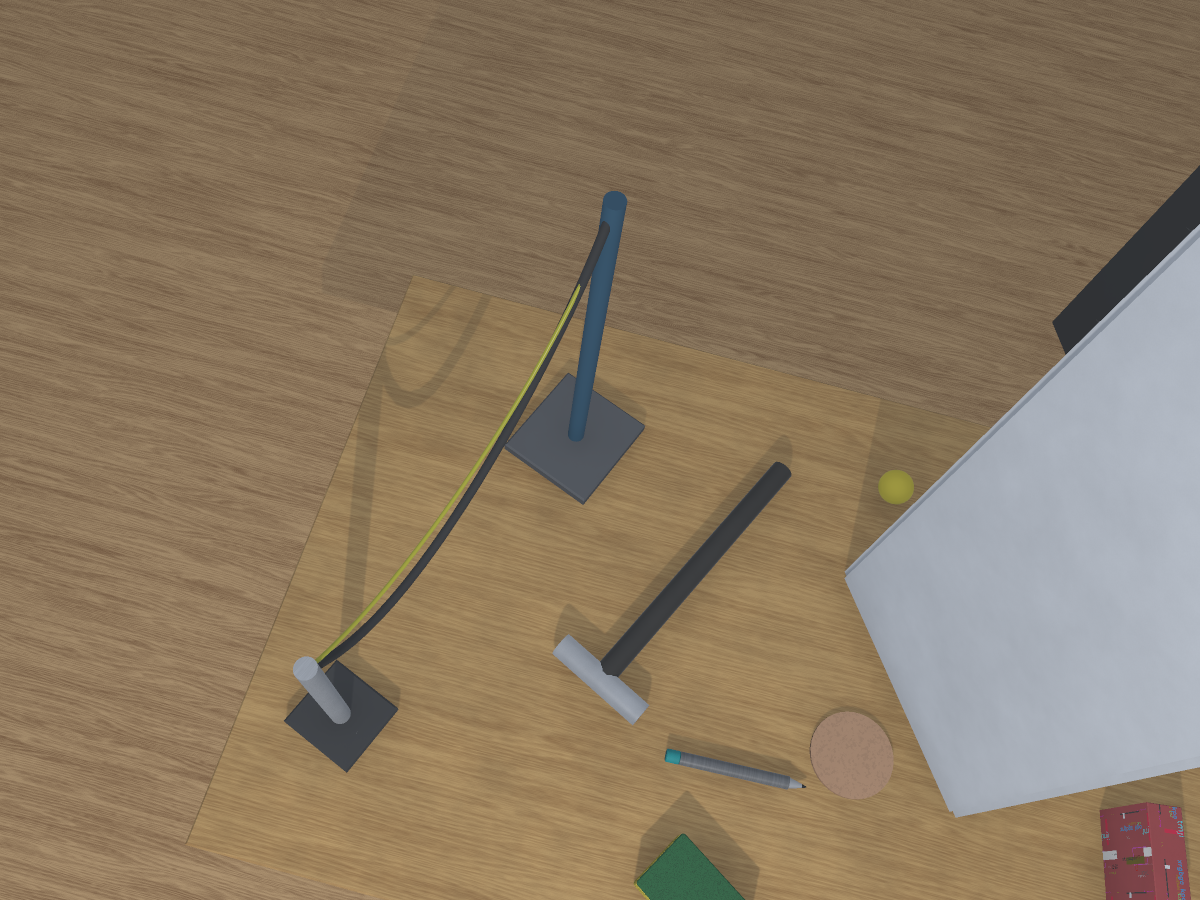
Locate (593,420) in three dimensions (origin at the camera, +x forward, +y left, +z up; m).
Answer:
(1.164, 0.007, 0.034)

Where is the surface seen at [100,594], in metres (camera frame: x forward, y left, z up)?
(1.892, 0.937, -0.271)

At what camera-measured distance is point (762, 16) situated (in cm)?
269.0

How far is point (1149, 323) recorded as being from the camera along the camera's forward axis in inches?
24.00

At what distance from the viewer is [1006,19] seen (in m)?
2.774

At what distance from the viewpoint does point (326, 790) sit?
38.79 inches

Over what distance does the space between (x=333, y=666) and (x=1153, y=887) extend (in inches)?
31.99

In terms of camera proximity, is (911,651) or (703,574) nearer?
(911,651)

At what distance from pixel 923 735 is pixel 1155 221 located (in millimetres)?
565

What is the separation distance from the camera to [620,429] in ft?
3.814

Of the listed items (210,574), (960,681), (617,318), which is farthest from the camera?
(617,318)

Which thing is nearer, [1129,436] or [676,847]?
[1129,436]

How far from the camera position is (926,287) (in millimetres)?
2369

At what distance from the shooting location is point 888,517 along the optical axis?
1164 millimetres

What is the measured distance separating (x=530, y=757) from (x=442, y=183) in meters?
1.666

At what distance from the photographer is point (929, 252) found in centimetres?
241.3

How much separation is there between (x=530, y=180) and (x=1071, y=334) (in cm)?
151.6
